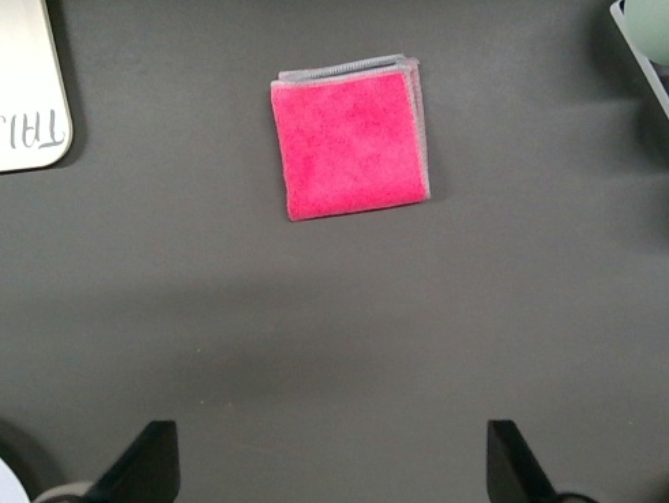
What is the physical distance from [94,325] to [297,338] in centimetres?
19.3

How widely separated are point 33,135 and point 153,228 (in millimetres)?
130

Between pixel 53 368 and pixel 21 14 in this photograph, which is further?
pixel 53 368

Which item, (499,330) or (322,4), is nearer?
(322,4)

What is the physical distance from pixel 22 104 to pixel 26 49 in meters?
0.046

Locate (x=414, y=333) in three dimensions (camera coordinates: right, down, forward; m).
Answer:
(0.074, 0.075, 0.483)

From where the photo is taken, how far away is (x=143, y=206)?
0.480m

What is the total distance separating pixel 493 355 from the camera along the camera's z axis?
48.1 centimetres

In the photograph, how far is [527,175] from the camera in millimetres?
449

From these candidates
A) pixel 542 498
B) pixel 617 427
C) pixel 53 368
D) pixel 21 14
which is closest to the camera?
pixel 542 498

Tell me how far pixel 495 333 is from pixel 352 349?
0.133 m

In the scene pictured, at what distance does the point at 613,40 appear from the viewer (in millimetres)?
423

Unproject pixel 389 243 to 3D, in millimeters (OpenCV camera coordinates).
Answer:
(49, -7, 469)

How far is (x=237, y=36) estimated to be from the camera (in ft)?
1.463

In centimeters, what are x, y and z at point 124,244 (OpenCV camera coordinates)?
(-19.1, -0.6, 48.8)

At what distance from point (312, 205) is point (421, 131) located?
111 mm

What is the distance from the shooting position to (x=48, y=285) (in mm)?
502

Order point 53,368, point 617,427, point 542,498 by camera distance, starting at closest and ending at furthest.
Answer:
1. point 542,498
2. point 617,427
3. point 53,368

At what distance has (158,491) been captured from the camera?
0.454 ft

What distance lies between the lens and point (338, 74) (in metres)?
0.439

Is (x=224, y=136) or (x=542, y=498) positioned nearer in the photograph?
(x=542, y=498)

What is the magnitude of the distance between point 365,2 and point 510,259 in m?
0.252

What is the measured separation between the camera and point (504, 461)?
0.420 feet
